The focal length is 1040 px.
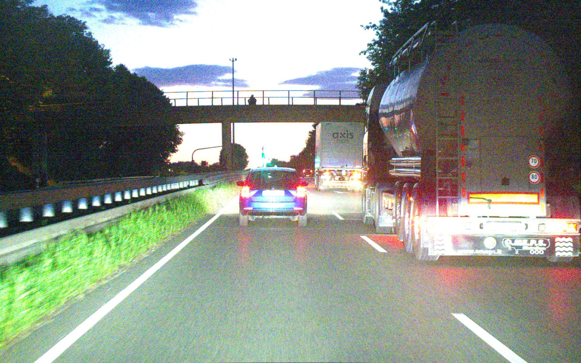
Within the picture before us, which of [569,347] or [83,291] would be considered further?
[83,291]

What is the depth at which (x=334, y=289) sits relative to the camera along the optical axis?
12411 mm

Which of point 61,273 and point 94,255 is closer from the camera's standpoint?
point 61,273

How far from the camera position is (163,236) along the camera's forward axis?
18599 millimetres

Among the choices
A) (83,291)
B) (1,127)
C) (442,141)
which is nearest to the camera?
(83,291)

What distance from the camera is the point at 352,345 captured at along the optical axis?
8.63 m

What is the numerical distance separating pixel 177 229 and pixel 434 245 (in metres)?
7.21

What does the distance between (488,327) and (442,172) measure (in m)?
6.06

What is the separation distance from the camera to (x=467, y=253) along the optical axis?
15095mm

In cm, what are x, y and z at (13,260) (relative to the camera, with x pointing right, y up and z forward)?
(-285, -85, 1072)

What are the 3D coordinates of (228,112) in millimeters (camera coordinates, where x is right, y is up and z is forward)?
(-4331, 4638, 74511)

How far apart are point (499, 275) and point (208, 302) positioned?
4.96 metres

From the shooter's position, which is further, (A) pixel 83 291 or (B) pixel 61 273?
(A) pixel 83 291

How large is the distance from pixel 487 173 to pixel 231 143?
197ft

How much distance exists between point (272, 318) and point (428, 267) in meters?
5.68

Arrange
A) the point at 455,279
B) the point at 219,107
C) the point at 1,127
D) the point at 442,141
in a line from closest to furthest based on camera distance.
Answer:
the point at 455,279 < the point at 442,141 < the point at 1,127 < the point at 219,107

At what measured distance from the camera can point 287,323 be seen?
32.2ft

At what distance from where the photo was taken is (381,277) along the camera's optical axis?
13.7 meters

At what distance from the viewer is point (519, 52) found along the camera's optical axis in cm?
1544

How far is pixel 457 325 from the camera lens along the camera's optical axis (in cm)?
965

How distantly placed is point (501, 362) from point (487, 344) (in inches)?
28.8

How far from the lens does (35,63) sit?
2438 inches

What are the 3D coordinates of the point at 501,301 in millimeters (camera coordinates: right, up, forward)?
(2350, -1358, 11427)
